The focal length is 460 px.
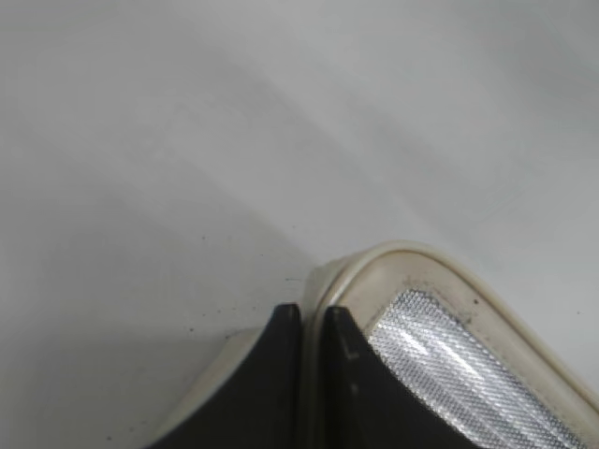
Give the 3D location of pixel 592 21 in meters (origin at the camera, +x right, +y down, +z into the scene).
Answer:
(0.319, -0.204, 0.503)

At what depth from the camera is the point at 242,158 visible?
28.3 centimetres

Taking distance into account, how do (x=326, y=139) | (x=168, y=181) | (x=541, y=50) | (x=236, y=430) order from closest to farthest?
1. (x=236, y=430)
2. (x=168, y=181)
3. (x=326, y=139)
4. (x=541, y=50)

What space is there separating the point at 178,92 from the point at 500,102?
0.271m

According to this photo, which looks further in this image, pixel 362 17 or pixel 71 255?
pixel 362 17

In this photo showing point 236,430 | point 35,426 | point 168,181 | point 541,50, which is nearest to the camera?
point 236,430

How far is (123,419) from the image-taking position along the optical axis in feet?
0.693

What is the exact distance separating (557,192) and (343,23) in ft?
0.726

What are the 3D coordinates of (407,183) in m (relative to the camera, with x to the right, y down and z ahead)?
(0.076, -0.018, 0.326)

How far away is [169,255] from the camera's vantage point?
246mm

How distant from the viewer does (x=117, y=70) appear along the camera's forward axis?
0.270m

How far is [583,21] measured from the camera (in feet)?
1.626

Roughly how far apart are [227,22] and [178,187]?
0.416 ft

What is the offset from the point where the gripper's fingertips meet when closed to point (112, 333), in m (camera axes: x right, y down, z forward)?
(-0.092, 0.028, 0.102)

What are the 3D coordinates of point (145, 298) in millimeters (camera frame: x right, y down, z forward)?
(-78, 45, 234)

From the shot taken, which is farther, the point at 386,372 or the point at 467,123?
the point at 467,123

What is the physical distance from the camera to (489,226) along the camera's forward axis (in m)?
0.341

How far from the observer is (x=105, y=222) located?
23.9 cm

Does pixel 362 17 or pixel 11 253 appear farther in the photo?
pixel 362 17

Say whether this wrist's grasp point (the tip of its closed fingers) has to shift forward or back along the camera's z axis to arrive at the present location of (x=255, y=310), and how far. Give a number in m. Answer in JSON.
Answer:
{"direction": "forward", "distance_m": 0.130}

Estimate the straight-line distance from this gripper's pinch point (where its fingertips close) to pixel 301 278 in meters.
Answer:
0.147

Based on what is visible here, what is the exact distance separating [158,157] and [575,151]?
0.356 metres

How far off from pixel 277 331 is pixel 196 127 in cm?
20.2

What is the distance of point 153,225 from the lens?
9.75 inches

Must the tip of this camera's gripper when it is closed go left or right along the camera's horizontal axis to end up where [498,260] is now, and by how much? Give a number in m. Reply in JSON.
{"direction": "right", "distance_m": 0.140}

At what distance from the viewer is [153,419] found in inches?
8.47

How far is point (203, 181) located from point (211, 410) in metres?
0.206
